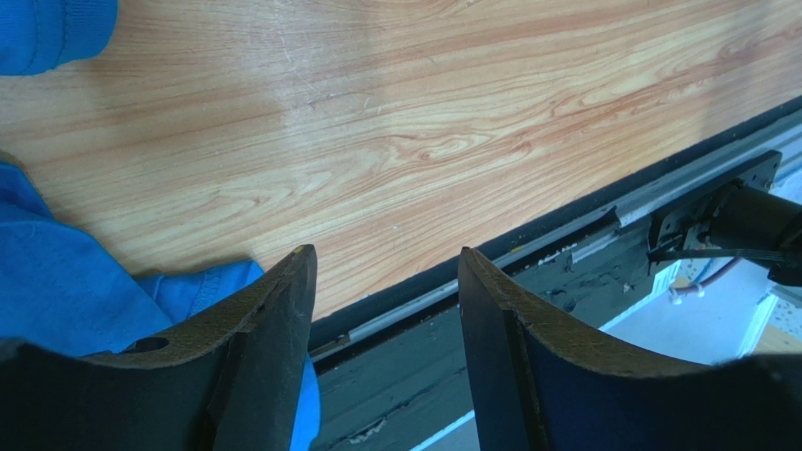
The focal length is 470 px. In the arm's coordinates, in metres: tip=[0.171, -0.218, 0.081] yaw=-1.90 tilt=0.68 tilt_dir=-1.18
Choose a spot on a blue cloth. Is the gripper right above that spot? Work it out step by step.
Blue cloth: pixel (26, 280)
Spot straight below the gripper: (301, 177)
Gap right in the picture ≈ -0.104 m
Gap up in the picture ≈ -0.011 m
Picture right, in the arm's axes = (cos(yaw), sin(yaw)) = (cos(-1.90), sin(-1.90)) = (-0.323, -0.946)
Picture up, in the arm's axes = (-sin(yaw), cos(yaw)) = (0.946, -0.323)
Move = gap right · picture right + gap up · picture up = -0.104 · (-0.323, -0.946) + (-0.011) · (0.946, -0.323) = (0.023, 0.102) m
New position = tip + move = (0.171, -0.218) + (0.023, 0.102) = (0.194, -0.116) m
Distance to move = √(0.023² + 0.102²) = 0.105 m
Lined up (within 0.02 m)? 0.105 ≥ 0.02, so no
